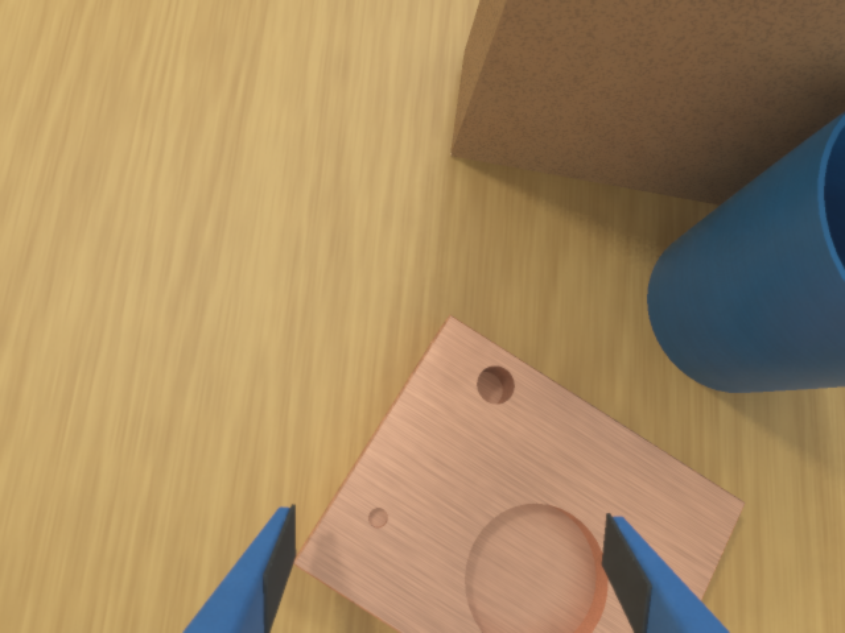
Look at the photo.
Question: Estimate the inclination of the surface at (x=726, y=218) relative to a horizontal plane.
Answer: 87°

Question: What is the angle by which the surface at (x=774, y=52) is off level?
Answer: 90°

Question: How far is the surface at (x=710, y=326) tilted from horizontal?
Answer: 87°

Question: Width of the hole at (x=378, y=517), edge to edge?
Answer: 6mm

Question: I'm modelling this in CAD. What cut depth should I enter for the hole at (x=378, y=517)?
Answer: 3mm

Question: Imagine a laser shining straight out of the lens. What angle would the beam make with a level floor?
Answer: 76°

